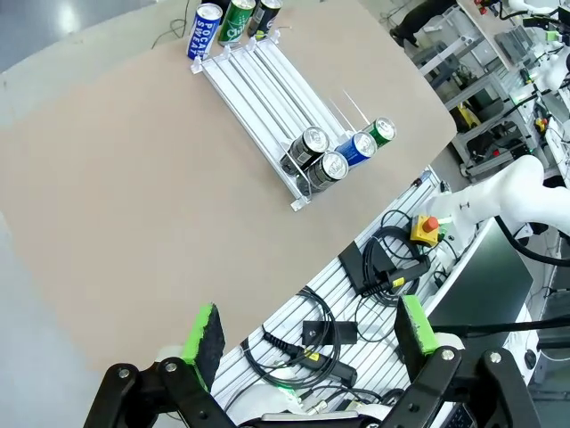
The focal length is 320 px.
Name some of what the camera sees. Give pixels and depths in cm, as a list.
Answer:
- red emergency-stop button (427, 224): 85.9 cm

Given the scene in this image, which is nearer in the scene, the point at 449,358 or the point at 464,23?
the point at 449,358

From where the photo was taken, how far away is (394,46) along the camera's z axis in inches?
36.74

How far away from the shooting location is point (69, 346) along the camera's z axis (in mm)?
492

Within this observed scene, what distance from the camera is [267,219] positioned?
0.613 meters

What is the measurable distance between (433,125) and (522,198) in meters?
0.377

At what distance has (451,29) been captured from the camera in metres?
2.952

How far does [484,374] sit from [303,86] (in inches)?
28.74

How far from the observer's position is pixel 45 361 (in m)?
0.459

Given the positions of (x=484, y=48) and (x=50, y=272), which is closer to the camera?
(x=50, y=272)

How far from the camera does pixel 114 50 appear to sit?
1461 millimetres

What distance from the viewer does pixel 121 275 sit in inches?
19.19

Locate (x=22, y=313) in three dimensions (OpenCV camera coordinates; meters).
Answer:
(-0.516, 0.188, 0.465)

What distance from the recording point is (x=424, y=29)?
8.701 feet

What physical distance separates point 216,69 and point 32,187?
1.463ft

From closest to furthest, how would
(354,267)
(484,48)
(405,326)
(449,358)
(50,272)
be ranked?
1. (449,358)
2. (405,326)
3. (50,272)
4. (354,267)
5. (484,48)

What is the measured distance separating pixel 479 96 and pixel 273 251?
8.964 ft

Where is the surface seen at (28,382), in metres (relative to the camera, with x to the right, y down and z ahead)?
(-0.521, 0.335, 0.438)
